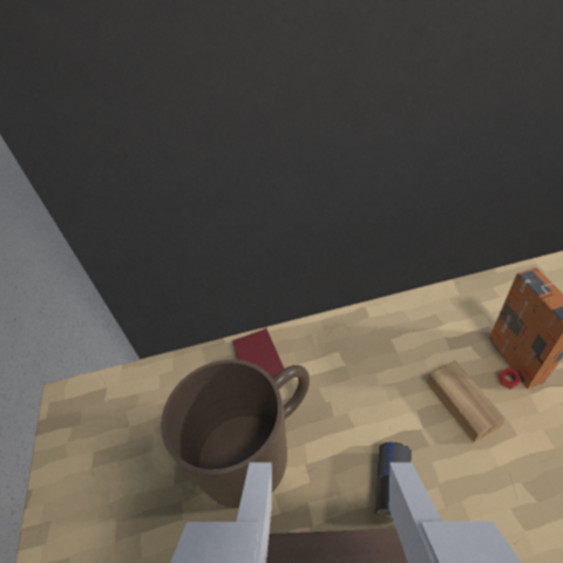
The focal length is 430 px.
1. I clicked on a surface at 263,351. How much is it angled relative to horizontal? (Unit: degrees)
0
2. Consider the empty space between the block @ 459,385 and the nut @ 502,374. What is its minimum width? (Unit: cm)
2.9
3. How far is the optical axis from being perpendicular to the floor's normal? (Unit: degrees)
47
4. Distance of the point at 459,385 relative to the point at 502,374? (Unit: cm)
4.8
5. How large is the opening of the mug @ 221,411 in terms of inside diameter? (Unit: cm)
7.9
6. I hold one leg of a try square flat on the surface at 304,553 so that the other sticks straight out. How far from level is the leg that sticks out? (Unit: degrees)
90
